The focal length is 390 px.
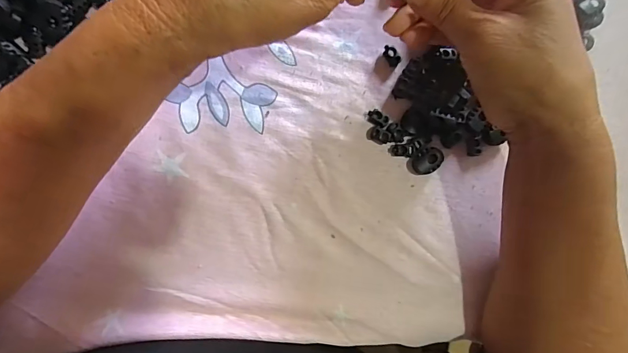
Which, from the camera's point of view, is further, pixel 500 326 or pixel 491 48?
pixel 500 326

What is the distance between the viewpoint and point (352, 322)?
28.0 cm

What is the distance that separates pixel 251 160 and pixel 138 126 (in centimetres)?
8.9

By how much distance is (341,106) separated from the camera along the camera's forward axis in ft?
0.94

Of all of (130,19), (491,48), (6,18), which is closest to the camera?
(130,19)

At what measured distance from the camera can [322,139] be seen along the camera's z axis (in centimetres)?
28.3

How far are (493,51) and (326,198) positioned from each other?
5.57 inches

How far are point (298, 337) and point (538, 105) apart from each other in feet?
0.69

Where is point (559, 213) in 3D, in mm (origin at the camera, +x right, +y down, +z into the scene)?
(142, 22, 225)

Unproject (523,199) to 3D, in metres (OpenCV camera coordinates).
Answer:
(0.130, 0.014, 0.241)

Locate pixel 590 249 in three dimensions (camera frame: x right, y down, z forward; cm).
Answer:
(15.8, 4.2, 22.2)

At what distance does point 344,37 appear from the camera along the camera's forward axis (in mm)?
287

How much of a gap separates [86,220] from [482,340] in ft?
0.96

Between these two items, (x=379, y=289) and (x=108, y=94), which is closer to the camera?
(x=108, y=94)

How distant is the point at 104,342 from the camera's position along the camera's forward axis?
0.841 ft

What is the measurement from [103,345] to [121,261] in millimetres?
54

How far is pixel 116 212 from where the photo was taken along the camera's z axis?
269mm

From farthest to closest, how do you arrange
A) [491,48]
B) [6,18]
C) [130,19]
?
[6,18] → [491,48] → [130,19]

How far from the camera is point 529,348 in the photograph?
0.25 metres

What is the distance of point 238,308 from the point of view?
0.28m

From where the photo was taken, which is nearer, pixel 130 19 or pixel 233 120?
pixel 130 19

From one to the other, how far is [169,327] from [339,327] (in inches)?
4.63

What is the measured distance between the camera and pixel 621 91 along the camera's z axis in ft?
1.00
